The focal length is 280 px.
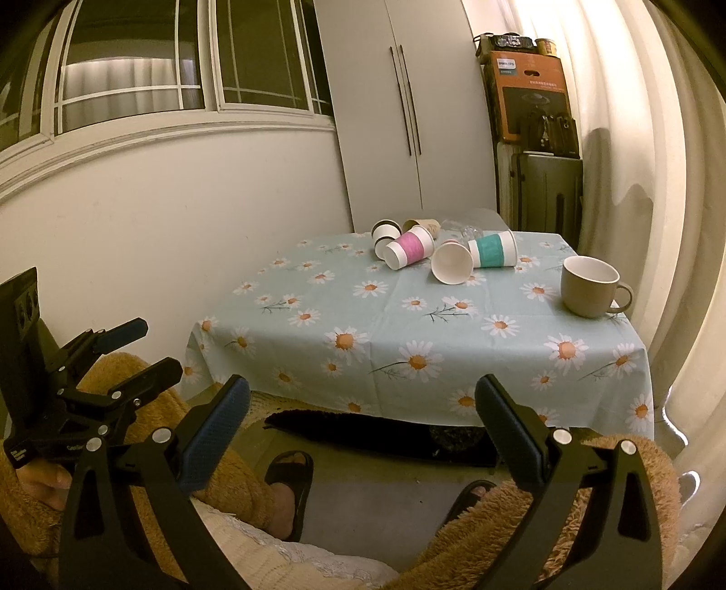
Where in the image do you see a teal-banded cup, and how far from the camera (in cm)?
(492,248), 47.1 cm

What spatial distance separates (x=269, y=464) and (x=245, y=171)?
3.458 ft

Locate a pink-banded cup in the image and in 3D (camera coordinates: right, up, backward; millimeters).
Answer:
(410, 248), at (102, 105, -539)

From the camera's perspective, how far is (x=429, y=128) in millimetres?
1445

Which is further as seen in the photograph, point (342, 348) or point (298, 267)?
point (298, 267)

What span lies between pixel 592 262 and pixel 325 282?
0.506 m

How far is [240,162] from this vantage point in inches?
37.33

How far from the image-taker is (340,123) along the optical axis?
1.597m

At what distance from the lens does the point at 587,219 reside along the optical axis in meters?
0.881

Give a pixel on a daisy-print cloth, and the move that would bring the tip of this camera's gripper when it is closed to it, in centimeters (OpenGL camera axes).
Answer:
[408,327], offset (6.8, 0.1, -25.9)

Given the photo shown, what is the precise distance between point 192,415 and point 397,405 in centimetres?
36.7

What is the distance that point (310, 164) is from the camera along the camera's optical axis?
56.48 inches

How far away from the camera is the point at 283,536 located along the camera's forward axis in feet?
1.386

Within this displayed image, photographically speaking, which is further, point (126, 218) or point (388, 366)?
point (126, 218)

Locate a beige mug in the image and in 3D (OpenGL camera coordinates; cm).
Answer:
[589, 286], at (31.7, 2.1, -28.6)

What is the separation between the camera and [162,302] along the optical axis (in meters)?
0.691

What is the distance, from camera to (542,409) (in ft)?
1.044

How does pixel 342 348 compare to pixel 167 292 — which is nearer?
pixel 342 348

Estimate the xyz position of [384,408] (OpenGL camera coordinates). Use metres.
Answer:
(0.040, -0.168, -0.417)

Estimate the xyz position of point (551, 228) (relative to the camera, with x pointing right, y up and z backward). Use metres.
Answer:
(0.915, 0.351, -1.057)

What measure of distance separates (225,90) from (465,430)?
4.725 ft
